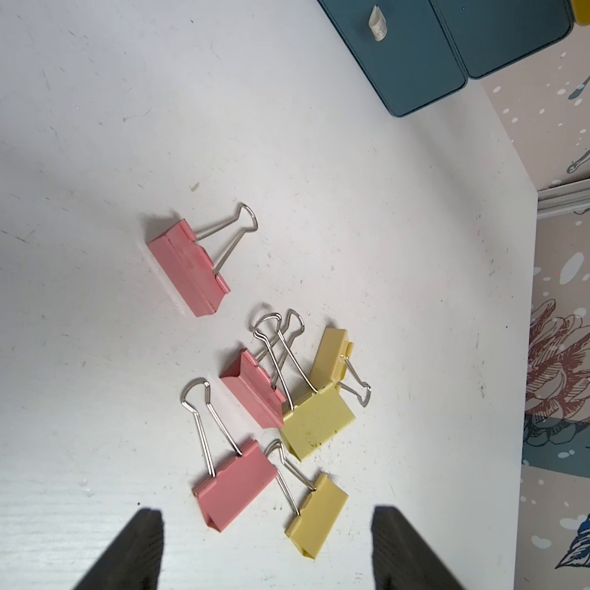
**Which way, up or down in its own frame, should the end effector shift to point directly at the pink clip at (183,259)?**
up

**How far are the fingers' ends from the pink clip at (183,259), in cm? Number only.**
15

